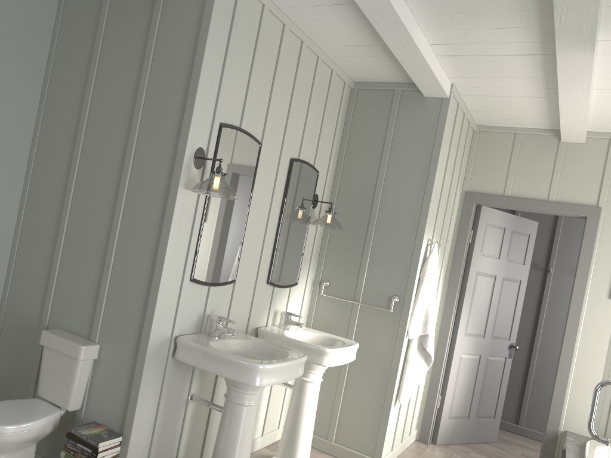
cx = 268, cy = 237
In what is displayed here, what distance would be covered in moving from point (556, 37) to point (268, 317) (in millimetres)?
2266

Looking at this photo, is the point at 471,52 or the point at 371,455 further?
the point at 371,455

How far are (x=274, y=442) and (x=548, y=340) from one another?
3143 mm

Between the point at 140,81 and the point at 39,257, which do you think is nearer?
the point at 140,81

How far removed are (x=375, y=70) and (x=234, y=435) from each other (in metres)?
2.59

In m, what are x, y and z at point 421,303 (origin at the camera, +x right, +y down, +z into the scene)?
(1.08, 0.47, 3.73)

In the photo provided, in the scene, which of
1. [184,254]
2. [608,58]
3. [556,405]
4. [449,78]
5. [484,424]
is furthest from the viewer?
[484,424]

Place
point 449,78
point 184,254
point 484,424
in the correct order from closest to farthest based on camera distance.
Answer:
point 184,254 < point 449,78 < point 484,424

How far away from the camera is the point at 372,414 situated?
12.3ft

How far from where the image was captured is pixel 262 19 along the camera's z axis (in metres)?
2.89

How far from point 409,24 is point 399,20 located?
120 mm

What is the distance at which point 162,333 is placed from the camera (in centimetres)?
263

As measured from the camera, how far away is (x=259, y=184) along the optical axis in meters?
3.17

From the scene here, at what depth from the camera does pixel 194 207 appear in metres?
2.68

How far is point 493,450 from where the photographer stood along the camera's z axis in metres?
4.69

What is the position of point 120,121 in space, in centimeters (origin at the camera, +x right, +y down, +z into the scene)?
(-78, -61, 279)

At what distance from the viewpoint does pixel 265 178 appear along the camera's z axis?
3210 mm

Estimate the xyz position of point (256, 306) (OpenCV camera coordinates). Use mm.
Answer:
(-79, 442, 3349)

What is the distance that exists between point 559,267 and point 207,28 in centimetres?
445

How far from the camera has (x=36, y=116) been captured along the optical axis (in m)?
3.13

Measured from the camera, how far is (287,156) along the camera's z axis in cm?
340

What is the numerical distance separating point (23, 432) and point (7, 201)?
1338 millimetres

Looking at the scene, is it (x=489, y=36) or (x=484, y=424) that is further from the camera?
(x=484, y=424)
